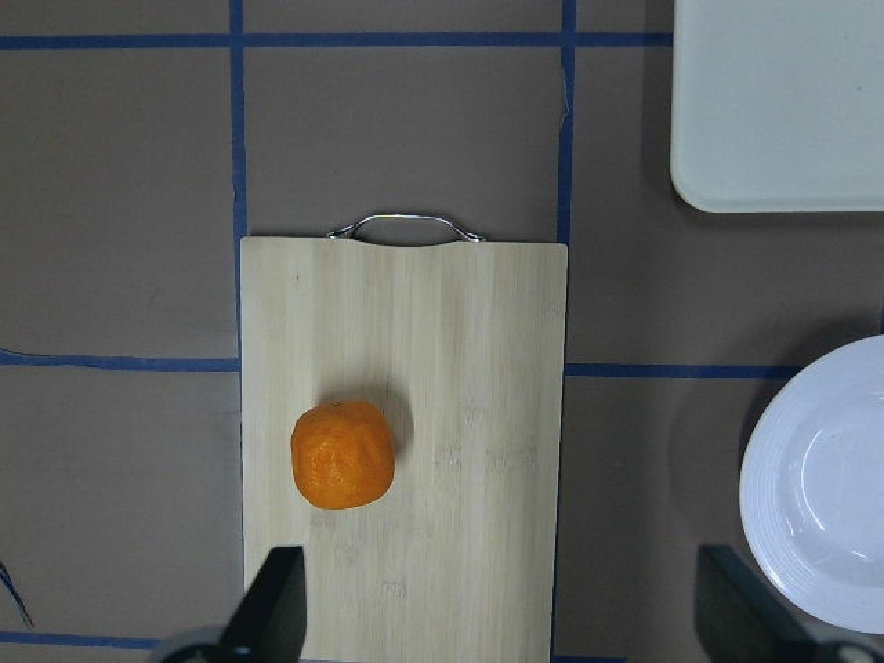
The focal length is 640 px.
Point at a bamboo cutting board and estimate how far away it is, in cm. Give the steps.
Pixel: (446, 334)
Endpoints: (244, 448), (559, 455)
Apparent span = √((559 - 244)² + (455 - 448)²) = 315 px
Real span ≈ 24.2 cm
Depth = focal length · real span / apparent span = 640 · 24.2 / 315 = 49.2 cm
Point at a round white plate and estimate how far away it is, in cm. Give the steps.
Pixel: (811, 479)
Endpoints: (812, 365), (812, 613)
Apparent span = 613 - 365 = 248 px
Real span ≈ 18.3 cm
Depth = focal length · real span / apparent span = 640 · 18.3 / 248 = 47.2 cm
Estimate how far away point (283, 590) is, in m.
0.129
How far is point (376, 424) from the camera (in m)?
0.438
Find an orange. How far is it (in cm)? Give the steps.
Pixel: (341, 438)
Endpoints: (343, 401), (343, 507)
Apparent span = 507 - 401 = 106 px
Real span ≈ 7.2 cm
Depth = focal length · real span / apparent span = 640 · 7.2 / 106 = 43.5 cm
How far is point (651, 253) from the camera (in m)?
0.474
